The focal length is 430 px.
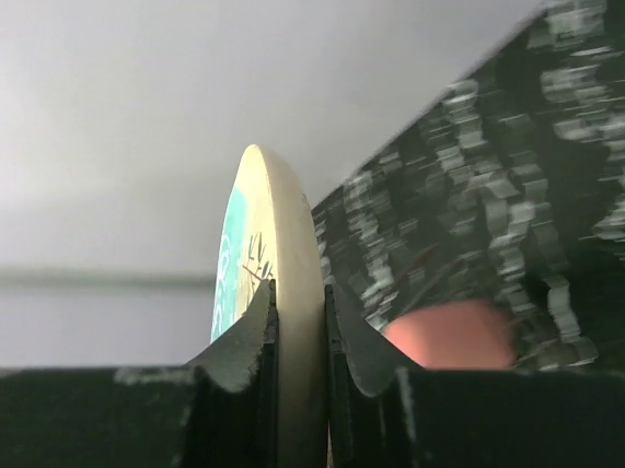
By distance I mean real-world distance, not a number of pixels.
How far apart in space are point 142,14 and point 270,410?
0.40 metres

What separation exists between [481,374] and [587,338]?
0.40m

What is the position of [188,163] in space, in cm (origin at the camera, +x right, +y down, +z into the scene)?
(-16.9, -9.6, 58.4)

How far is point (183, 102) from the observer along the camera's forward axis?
476mm

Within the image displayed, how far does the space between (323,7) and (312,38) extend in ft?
0.12

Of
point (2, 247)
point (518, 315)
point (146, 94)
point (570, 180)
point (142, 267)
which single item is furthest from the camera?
point (142, 267)

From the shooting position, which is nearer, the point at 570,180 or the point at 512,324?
the point at 570,180

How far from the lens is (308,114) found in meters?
0.53

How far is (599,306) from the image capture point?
14.00 inches

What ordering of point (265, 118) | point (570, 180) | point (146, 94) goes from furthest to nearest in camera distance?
point (265, 118)
point (146, 94)
point (570, 180)

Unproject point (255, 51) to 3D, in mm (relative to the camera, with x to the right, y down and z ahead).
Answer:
(-57, -183, 428)

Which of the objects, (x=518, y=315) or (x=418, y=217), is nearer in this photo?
(x=518, y=315)

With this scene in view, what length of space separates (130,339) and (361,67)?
74.6 centimetres

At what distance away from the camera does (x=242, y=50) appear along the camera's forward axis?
426mm

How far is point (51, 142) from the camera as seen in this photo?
0.50 metres

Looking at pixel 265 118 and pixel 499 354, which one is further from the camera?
pixel 265 118

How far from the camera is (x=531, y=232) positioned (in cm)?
41.2

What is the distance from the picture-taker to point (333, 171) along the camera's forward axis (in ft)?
2.19

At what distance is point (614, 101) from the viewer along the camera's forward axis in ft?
1.17

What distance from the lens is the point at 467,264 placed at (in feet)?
1.55

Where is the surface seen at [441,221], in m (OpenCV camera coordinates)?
(0.153, -0.015, 0.509)

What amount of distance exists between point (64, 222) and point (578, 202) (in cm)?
69.5

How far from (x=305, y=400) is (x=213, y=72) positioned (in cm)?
41.7
